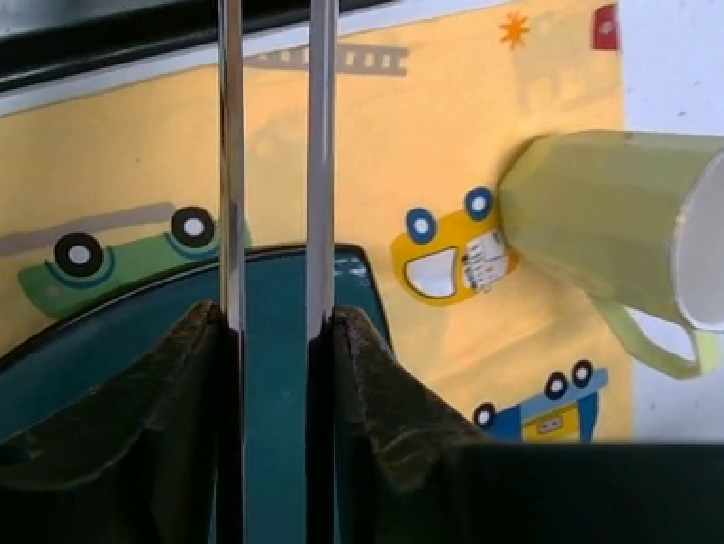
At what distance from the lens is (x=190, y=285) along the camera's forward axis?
28.8 cm

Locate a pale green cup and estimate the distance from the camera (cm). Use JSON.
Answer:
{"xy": [643, 222], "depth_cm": 31.1}

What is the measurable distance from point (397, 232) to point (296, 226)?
0.183 feet

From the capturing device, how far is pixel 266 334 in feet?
1.02

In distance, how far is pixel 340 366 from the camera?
4.37 inches

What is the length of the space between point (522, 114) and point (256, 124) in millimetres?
152

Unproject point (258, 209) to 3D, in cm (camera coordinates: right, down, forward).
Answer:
(-4.4, -2.7, 31.6)

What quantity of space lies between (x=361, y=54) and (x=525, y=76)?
0.335 ft

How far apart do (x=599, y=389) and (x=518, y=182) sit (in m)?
0.17

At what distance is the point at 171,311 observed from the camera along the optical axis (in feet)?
0.94

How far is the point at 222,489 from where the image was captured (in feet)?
0.44

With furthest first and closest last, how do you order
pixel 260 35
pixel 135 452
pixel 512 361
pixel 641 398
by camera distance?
pixel 641 398 → pixel 512 361 → pixel 260 35 → pixel 135 452

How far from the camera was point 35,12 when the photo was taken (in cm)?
24.9

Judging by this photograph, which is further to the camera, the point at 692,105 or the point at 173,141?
the point at 692,105

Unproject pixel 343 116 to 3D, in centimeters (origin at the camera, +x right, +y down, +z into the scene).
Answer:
(-0.8, -6.9, 32.9)

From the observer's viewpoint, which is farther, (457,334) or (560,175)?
(457,334)

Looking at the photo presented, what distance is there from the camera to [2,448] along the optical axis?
0.08 metres

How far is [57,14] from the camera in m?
0.25
